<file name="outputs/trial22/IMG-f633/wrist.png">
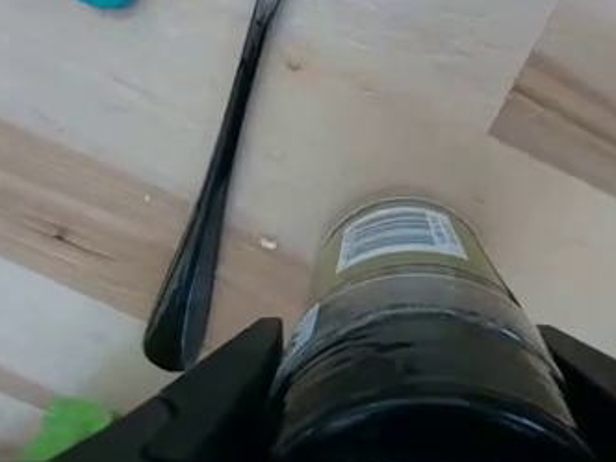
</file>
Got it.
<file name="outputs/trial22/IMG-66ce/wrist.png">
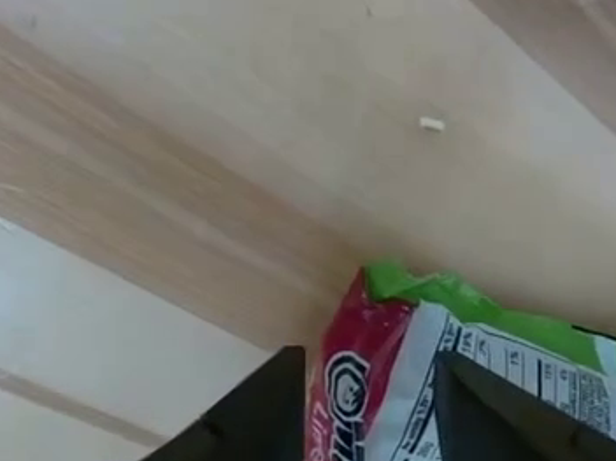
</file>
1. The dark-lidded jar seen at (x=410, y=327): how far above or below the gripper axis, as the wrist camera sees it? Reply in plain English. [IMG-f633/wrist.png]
0.8 inches up.
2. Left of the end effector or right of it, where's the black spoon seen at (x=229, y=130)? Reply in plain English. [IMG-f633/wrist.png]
Left, I think.
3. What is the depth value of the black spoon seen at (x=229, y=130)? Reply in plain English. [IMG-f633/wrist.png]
The depth is 6.1 inches.
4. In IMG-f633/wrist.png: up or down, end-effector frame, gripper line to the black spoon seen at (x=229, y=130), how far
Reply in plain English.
A correction of 1.1 inches up.
